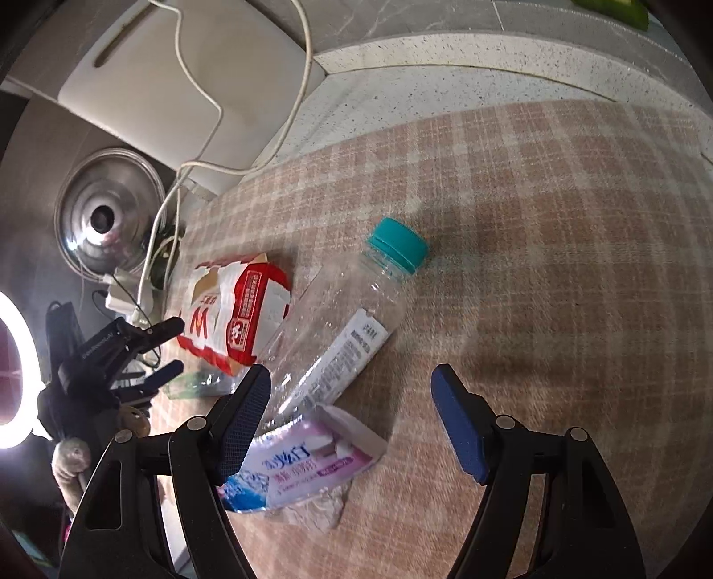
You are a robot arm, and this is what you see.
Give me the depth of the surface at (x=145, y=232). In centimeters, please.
47.3 centimeters
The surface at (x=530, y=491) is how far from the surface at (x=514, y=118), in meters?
0.241 meters
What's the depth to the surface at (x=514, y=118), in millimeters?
149 millimeters
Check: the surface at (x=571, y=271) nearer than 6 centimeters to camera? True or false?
False
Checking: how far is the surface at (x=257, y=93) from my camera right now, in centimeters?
30.7 centimeters
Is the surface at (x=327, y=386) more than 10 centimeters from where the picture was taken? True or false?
True
